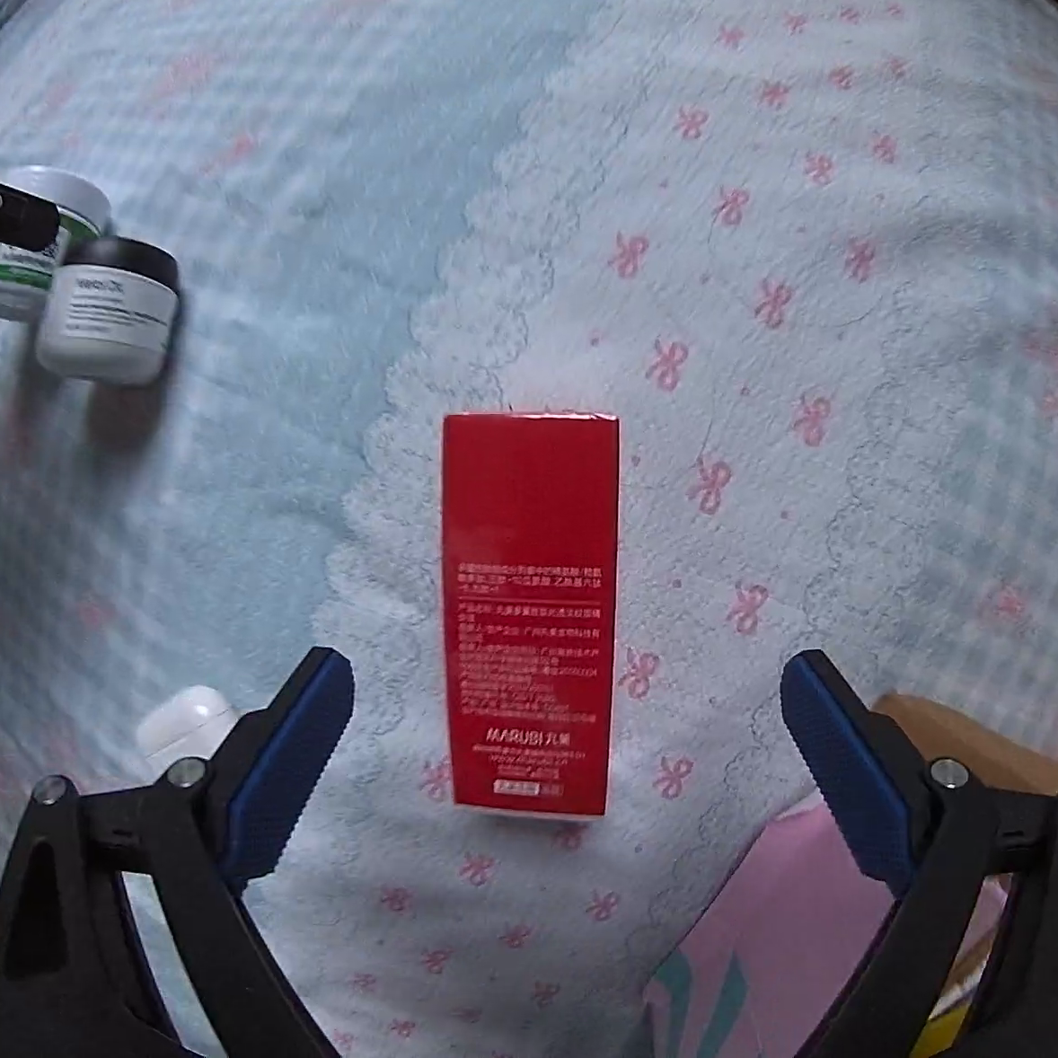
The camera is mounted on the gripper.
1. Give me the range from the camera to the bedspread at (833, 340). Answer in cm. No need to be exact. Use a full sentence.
The bedspread at (833, 340) appears at a camera distance of 16 cm.
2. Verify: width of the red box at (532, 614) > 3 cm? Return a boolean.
True
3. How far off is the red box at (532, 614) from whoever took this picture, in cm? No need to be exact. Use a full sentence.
From the viewpoint of this photo, the red box at (532, 614) is 12 cm away.
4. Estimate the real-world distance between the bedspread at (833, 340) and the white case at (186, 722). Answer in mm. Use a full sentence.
As the crow flies, the bedspread at (833, 340) to the white case at (186, 722) is 257 mm.
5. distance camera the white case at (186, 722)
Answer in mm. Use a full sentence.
The camera is separated from the white case at (186, 722) by 153 mm.
